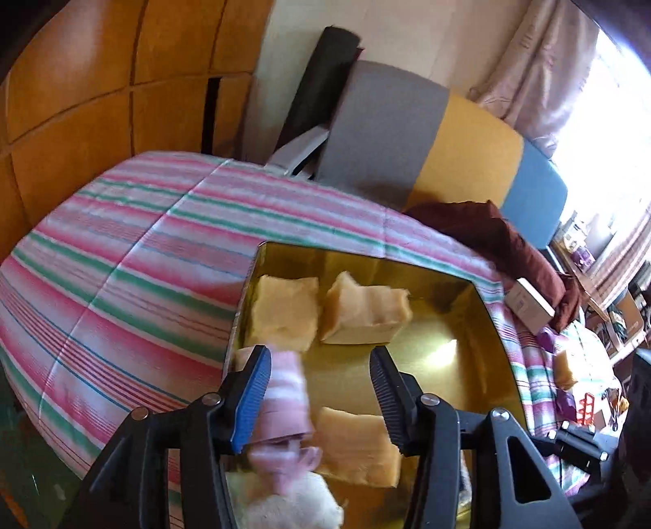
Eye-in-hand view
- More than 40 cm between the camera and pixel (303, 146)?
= Yes
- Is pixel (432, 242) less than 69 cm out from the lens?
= Yes
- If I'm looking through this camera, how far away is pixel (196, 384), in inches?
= 6.8
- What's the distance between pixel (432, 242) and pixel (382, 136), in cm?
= 59.8
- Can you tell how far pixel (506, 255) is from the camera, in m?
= 0.445
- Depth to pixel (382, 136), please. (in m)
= 0.833
